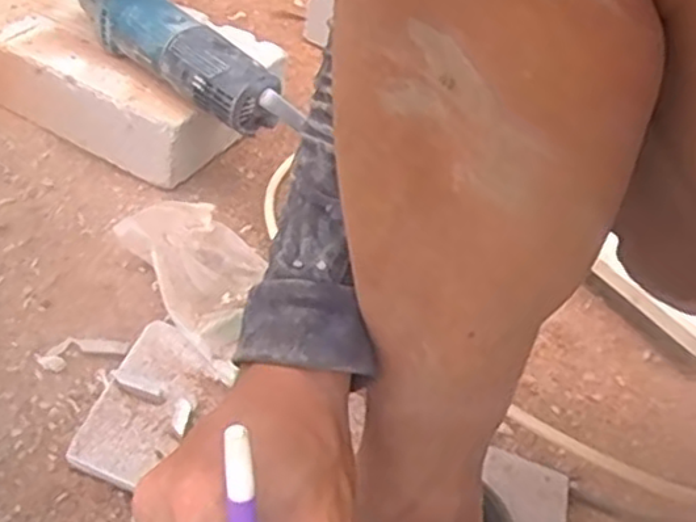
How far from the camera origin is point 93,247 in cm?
65.2

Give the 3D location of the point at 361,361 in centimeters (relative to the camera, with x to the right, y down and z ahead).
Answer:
(0.5, 4.1, 33.2)

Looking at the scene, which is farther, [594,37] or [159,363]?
[159,363]

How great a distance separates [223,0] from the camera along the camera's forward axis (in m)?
1.034

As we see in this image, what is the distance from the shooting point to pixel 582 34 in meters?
0.199

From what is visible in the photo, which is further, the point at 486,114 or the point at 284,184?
the point at 284,184

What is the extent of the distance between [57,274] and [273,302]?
0.356 m

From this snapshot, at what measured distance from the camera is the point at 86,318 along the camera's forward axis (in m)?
0.591

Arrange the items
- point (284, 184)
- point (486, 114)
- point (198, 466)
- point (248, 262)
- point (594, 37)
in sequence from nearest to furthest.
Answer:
1. point (594, 37)
2. point (486, 114)
3. point (198, 466)
4. point (248, 262)
5. point (284, 184)

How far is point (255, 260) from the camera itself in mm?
660

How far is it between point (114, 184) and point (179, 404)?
10.18 inches

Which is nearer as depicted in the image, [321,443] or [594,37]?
[594,37]

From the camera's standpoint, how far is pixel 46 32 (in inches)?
28.44

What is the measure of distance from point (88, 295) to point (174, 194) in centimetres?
13.5

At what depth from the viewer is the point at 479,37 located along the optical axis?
0.680 ft

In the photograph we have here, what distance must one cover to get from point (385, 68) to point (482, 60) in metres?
0.034

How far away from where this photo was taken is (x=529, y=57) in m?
0.206

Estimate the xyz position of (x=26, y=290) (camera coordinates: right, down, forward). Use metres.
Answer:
(-0.258, 0.025, 0.608)

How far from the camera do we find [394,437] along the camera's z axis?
0.375 metres

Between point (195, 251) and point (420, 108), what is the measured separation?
1.392 ft

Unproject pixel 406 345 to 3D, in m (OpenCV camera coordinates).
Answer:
(0.023, 0.034, 0.331)

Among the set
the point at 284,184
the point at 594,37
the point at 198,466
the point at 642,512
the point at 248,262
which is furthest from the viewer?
the point at 284,184

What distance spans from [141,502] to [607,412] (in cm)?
43.6
